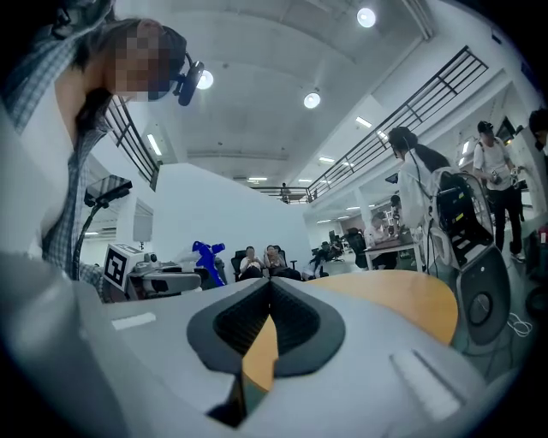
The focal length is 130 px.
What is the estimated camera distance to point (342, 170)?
3.33 m

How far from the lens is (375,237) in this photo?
151.6cm

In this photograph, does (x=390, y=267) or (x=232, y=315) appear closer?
(x=232, y=315)

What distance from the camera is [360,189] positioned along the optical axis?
2.94 metres

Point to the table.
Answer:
(402, 298)

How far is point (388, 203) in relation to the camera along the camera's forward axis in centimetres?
284.1

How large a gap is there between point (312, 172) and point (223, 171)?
345.9 centimetres

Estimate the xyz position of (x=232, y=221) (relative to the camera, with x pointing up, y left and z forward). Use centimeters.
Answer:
(-8.9, 73.0, 215.6)

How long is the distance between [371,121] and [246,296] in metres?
4.80

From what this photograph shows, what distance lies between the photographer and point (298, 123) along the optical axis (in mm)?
3226

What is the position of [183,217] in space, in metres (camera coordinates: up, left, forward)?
(-0.013, 1.402, 1.747)

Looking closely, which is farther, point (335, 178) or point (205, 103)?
point (335, 178)

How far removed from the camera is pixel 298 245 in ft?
8.67

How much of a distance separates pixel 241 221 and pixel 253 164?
2.99 metres

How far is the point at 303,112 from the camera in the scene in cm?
289.9

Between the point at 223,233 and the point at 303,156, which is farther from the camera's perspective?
the point at 303,156

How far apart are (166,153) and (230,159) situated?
2033 millimetres

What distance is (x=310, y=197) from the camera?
14.874ft
